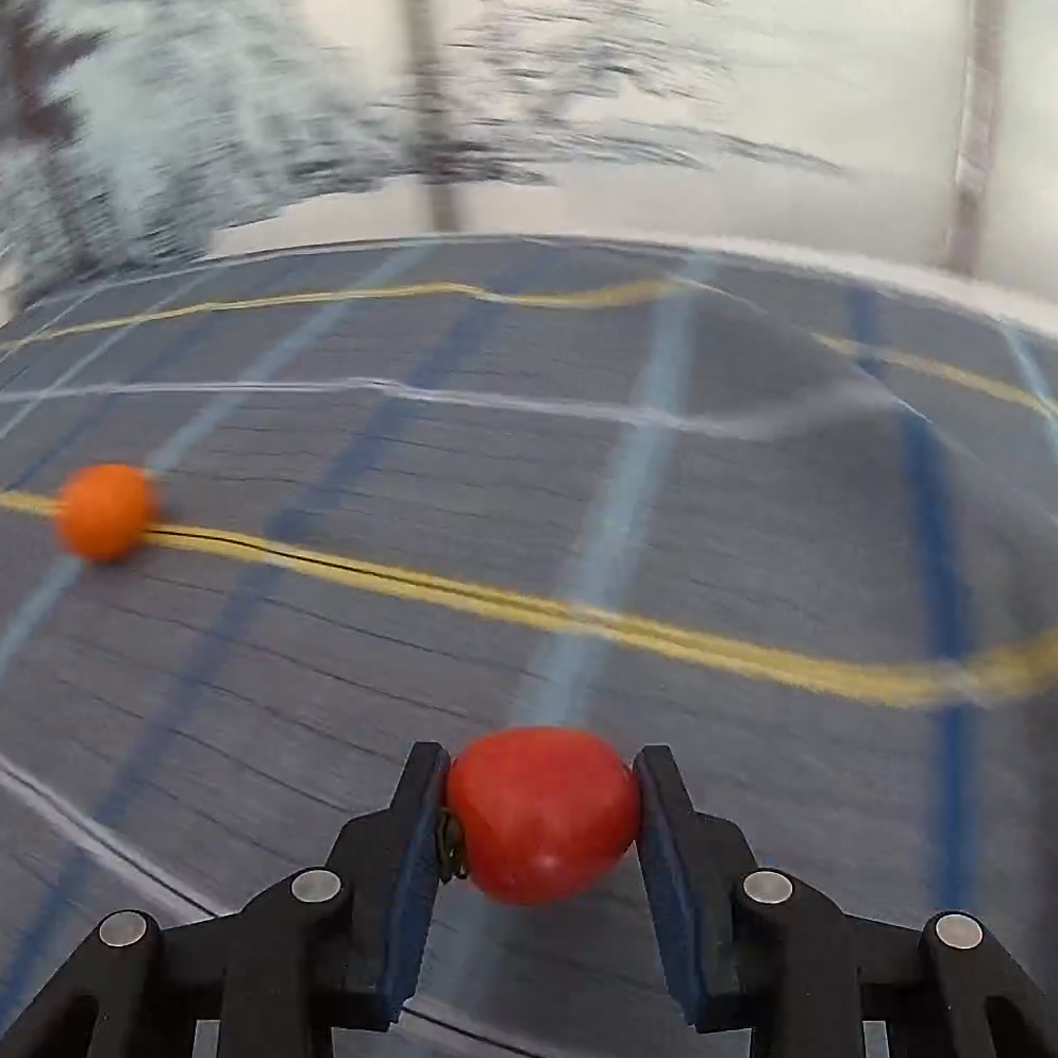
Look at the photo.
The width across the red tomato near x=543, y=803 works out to 1 inch.
